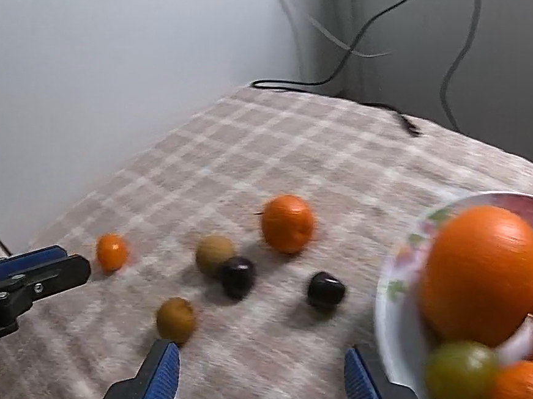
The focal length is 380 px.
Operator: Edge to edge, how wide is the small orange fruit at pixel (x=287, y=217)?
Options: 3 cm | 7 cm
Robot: 3 cm
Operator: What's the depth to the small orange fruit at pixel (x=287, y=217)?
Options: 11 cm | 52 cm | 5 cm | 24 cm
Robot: 24 cm
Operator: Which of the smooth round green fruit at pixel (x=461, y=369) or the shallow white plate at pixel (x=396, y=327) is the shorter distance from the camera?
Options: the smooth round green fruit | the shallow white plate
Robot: the smooth round green fruit
